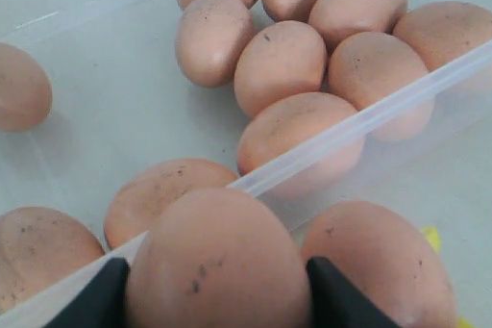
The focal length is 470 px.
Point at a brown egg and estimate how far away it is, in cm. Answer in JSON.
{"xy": [218, 305], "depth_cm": 8.5}
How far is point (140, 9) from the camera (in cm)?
34.0
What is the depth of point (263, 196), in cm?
17.9
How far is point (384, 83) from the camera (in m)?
0.203
